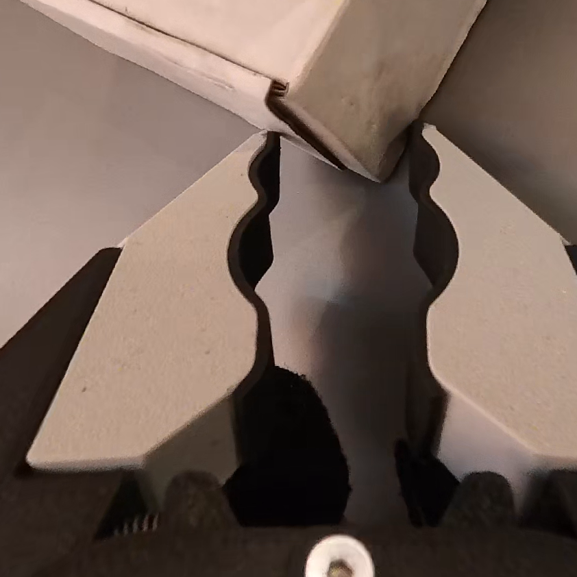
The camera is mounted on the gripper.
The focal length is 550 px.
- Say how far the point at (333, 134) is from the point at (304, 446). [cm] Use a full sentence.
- The distance from the point at (333, 134) to the point at (304, 446) is 8.1 cm.
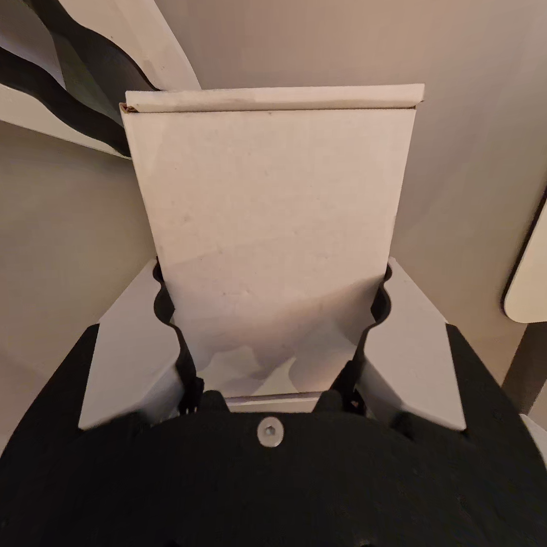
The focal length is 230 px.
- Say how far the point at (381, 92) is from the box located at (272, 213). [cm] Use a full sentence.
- The distance from the point at (381, 92) to the box located at (272, 213) is 5.5 cm.
